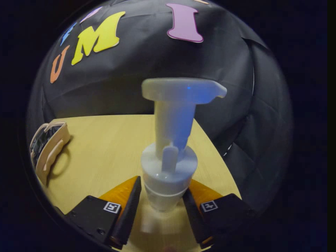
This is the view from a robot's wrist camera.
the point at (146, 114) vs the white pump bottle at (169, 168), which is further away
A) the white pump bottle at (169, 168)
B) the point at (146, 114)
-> B
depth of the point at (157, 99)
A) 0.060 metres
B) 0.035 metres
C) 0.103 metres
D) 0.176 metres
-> A
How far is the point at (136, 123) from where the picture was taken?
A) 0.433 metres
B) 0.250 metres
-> A
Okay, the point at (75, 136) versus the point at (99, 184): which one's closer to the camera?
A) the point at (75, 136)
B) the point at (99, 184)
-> B
